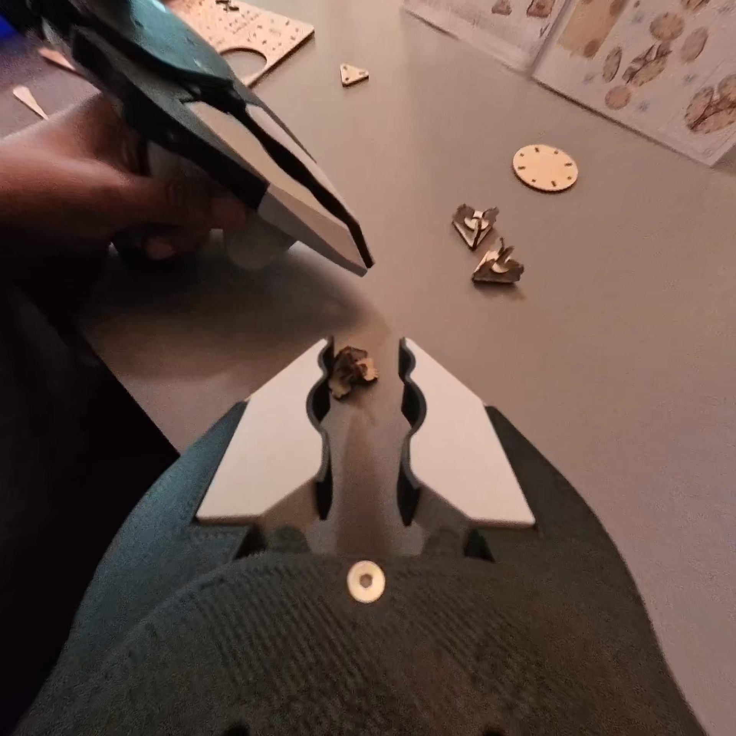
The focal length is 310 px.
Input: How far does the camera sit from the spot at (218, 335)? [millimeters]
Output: 193 millimeters
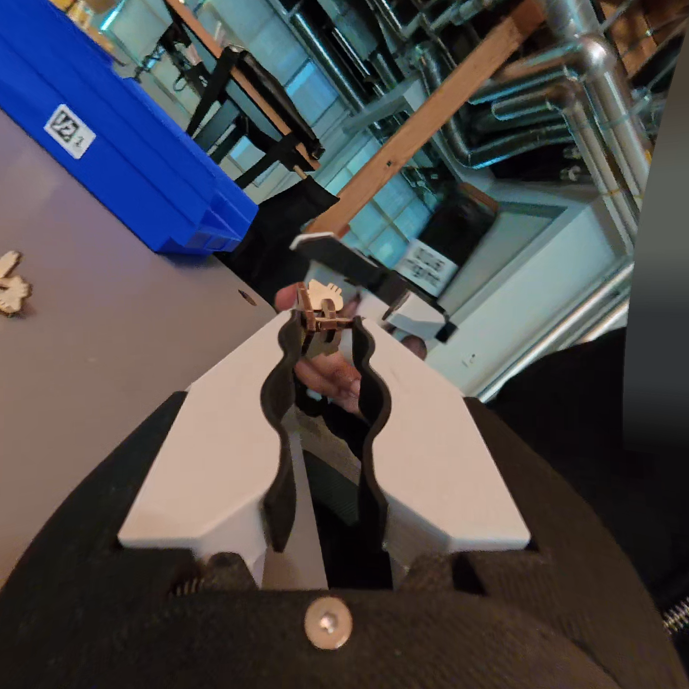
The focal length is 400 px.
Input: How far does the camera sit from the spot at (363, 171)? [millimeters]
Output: 2798 millimeters
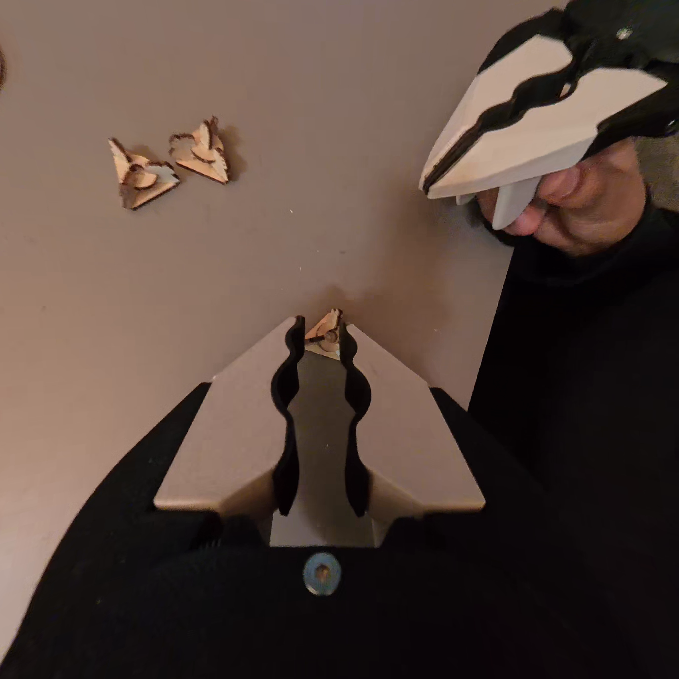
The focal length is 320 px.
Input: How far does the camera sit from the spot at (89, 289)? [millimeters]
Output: 155 millimeters
